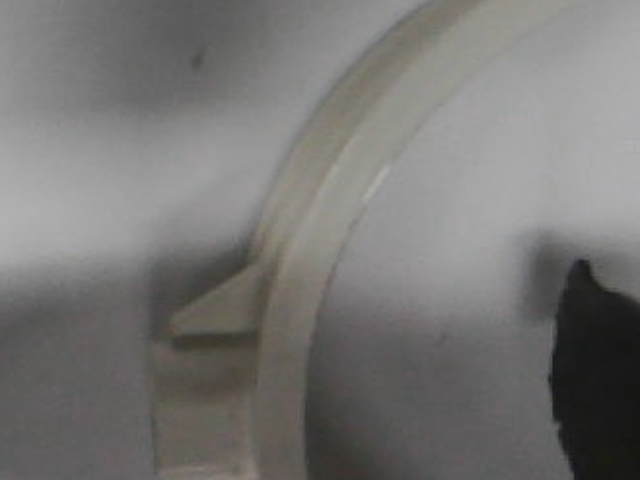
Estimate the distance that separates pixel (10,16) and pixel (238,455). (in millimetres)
60 millimetres
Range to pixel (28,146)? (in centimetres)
11.7 centimetres
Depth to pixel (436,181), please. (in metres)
0.131 metres
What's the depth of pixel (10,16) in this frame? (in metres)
0.113 metres
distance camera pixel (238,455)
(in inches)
4.6 inches
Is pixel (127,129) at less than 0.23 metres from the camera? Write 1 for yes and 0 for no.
1
